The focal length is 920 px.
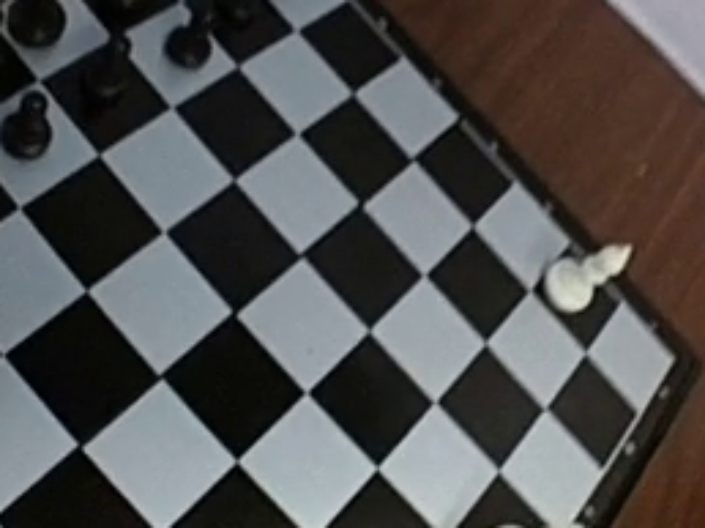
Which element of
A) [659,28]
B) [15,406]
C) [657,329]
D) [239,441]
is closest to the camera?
[15,406]

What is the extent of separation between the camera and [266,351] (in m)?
0.28

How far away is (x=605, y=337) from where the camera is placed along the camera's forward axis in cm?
33.9

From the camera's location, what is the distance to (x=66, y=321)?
25.2 centimetres

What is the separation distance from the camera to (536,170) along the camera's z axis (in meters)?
0.38

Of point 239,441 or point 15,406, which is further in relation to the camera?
point 239,441

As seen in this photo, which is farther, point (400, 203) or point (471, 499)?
point (400, 203)

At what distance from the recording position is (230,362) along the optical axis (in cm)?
27.0

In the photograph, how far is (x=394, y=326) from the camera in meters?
0.30

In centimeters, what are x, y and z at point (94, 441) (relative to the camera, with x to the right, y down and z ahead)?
(-7.1, 4.9, 24.3)

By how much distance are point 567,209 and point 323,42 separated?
0.413ft

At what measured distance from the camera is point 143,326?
262mm

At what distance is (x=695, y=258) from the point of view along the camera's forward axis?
15.99 inches

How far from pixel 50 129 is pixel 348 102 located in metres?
0.11

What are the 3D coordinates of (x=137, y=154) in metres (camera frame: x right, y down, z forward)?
(-0.067, -0.034, 0.282)

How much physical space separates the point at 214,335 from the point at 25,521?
7.9 centimetres

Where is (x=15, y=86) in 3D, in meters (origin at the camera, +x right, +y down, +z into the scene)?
(-0.106, -0.054, 0.271)

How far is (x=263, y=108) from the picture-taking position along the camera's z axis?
1.017ft

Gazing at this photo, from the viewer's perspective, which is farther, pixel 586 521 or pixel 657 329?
pixel 657 329

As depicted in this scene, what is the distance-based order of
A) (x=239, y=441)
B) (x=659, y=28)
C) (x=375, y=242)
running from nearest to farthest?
1. (x=239, y=441)
2. (x=375, y=242)
3. (x=659, y=28)

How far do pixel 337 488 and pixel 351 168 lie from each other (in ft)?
0.36

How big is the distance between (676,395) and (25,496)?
9.53 inches

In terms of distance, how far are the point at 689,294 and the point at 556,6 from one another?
15.4 cm
